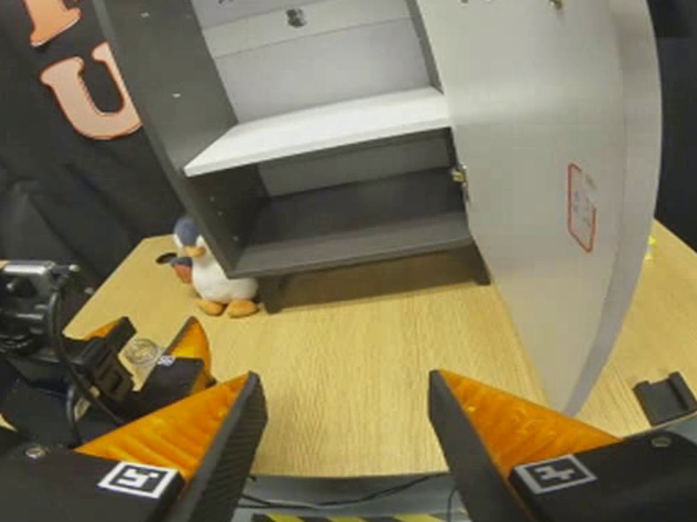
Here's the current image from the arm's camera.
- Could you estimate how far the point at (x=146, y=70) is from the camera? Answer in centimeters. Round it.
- 47 centimeters
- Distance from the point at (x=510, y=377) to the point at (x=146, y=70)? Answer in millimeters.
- 694 millimeters
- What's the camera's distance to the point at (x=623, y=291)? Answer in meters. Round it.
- 0.21 meters
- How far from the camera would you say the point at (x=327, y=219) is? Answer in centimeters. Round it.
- 80 centimeters
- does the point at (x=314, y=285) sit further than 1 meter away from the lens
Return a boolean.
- false
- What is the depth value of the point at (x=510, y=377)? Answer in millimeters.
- 507 millimeters
